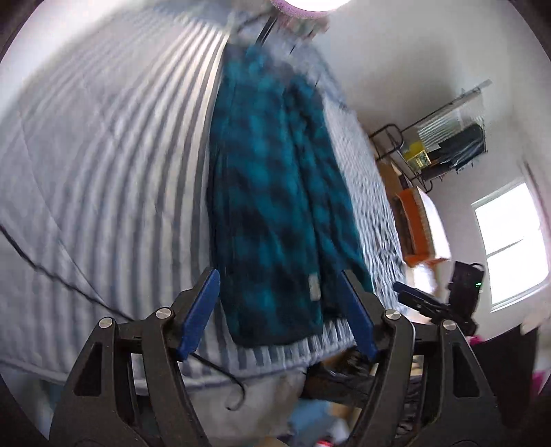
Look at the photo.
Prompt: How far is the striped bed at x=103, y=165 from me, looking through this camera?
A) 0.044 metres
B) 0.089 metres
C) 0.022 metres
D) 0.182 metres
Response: D

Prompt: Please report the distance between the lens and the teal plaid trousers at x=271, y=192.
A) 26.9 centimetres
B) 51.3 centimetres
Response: A

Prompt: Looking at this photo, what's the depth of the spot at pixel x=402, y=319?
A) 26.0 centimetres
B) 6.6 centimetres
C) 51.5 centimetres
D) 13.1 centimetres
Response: B

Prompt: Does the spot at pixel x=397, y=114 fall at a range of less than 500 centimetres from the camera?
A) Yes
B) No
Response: A

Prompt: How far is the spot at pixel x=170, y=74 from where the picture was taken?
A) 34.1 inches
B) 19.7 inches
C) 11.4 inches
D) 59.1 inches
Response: C

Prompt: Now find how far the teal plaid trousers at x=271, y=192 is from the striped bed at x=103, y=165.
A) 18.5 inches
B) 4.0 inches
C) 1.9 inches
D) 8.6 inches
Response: D

